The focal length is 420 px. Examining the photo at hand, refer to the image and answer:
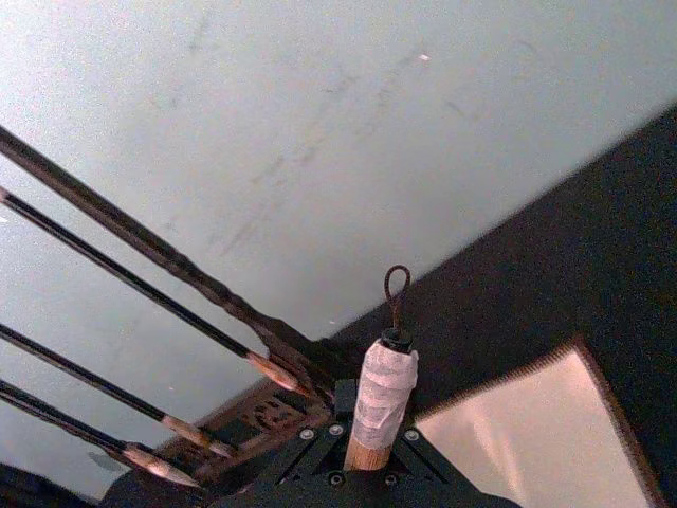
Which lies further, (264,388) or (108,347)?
(108,347)

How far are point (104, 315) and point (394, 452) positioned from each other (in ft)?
1.655

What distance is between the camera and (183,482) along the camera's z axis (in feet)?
1.261

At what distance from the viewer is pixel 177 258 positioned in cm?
23.3

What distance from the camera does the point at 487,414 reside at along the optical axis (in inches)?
10.34

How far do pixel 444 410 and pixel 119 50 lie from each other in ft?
1.201

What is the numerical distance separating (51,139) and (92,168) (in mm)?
41

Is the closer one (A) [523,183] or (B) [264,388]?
(B) [264,388]

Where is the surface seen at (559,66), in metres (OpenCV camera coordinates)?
(0.160, -0.135, 0.297)

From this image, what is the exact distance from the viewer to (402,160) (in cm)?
35.4

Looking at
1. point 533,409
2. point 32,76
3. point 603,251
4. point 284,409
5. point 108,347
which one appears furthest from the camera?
point 108,347

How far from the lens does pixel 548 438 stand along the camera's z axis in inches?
8.82

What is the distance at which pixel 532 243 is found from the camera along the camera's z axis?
0.326 meters

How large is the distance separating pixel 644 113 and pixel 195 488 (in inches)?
19.77

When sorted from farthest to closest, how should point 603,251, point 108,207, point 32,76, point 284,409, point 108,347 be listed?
point 108,347 > point 32,76 > point 284,409 > point 603,251 > point 108,207

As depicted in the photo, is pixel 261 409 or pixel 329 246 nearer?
pixel 261 409

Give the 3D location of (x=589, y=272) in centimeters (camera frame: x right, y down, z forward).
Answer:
(16.5, 1.2, 27.0)

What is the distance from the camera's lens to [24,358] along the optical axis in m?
0.606

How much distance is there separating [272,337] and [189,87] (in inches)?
8.54

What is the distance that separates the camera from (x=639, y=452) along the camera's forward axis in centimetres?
18.8

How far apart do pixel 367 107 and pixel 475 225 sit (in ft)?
0.482

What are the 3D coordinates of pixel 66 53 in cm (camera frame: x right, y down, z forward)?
(-21.5, -16.0, 32.9)

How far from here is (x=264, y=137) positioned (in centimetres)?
35.5
